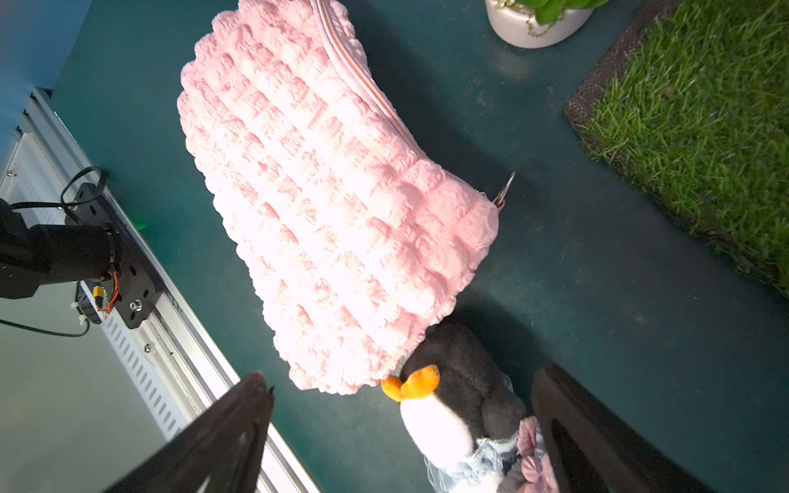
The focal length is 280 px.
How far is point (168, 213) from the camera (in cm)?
33.7
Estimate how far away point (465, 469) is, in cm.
16.0
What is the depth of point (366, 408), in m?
0.247
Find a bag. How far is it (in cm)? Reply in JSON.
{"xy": [363, 233], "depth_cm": 17.9}
